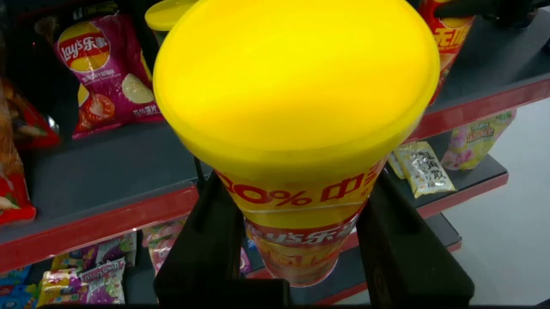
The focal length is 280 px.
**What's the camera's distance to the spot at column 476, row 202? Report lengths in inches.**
54.2 in or so.

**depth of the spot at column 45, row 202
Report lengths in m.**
0.390 m, roughly.

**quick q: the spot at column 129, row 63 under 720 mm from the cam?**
yes

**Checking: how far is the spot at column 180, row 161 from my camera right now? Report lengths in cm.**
Roughly 42.5 cm.

